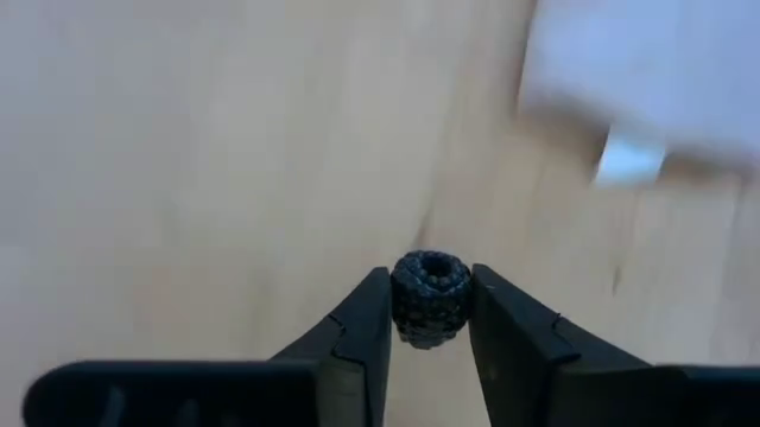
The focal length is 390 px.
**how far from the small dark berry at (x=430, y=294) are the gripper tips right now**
1.2 centimetres in a straight line.

